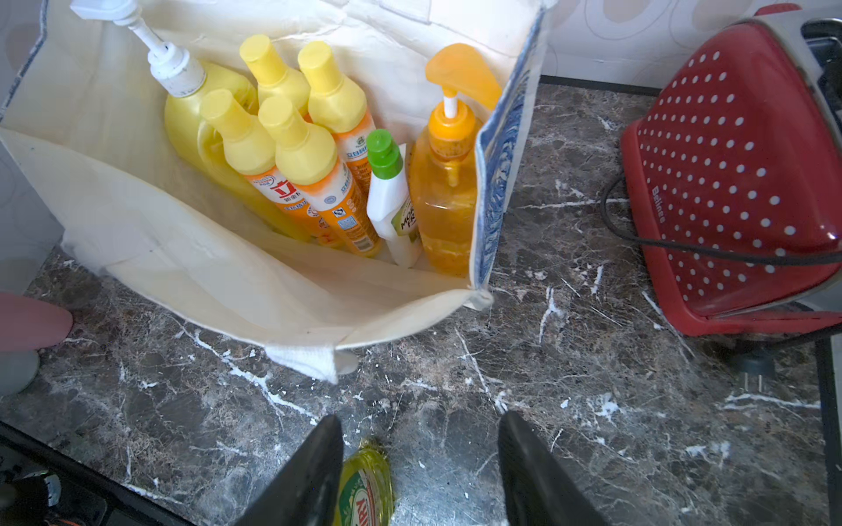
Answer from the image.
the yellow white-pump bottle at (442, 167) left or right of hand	right
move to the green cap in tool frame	left: 32 mm; up: 54 mm; forward: 199 mm
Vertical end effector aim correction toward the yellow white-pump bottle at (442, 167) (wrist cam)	up
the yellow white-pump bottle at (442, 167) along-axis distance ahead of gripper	178 mm
